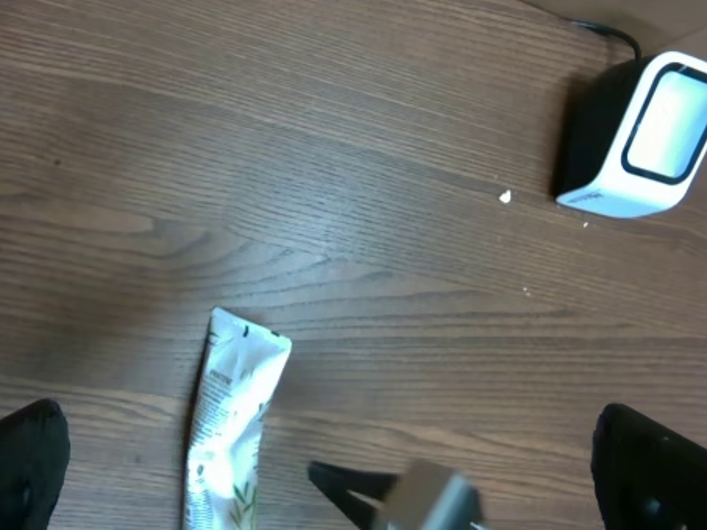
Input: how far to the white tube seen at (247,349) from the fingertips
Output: 24.9 centimetres
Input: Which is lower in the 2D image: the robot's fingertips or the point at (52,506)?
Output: the point at (52,506)
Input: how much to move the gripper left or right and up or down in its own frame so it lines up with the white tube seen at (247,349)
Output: left 5.1 centimetres / down 13.5 centimetres
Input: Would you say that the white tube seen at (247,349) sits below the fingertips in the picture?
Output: no
